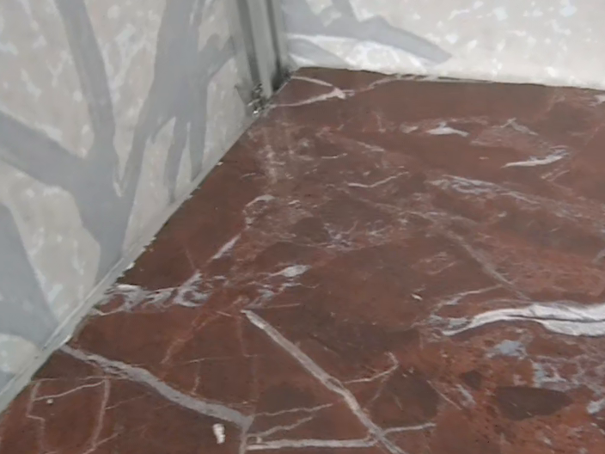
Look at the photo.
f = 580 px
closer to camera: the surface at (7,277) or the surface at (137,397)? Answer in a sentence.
The surface at (137,397) is closer to the camera.
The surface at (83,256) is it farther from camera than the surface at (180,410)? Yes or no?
Yes
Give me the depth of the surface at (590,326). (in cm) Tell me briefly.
Looks like 24.0 cm.
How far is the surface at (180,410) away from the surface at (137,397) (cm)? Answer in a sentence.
I'd say 2.2 cm.
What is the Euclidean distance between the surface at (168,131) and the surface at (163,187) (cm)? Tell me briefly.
approx 3.7 cm
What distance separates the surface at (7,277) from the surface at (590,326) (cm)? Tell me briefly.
Around 29.6 cm, point to point.
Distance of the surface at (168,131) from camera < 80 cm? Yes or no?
Yes
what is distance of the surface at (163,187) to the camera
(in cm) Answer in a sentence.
Its depth is about 43.3 cm.
